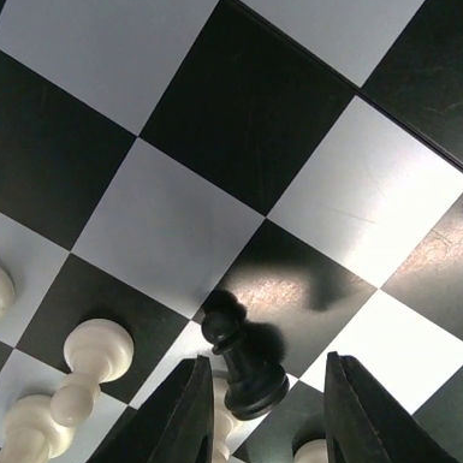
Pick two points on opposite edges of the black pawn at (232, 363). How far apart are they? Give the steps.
True size ≈ 2.3 cm
Endpoints: (203, 332), (273, 407)
Size in pixels = sqrt((273 - 203)^2 + (407 - 332)^2) = 103 px
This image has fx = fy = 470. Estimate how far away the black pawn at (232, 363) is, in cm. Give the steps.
Distance = focal length * true size / size in pixels = 470 * 2.3 / 103 = 10.5 cm
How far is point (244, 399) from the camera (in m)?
0.106
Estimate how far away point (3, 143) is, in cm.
9.7
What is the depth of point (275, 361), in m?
0.116
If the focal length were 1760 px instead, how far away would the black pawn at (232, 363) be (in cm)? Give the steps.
Distance = focal length * true size / size in pixels = 1760 * 2.3 / 103 = 39.3 cm
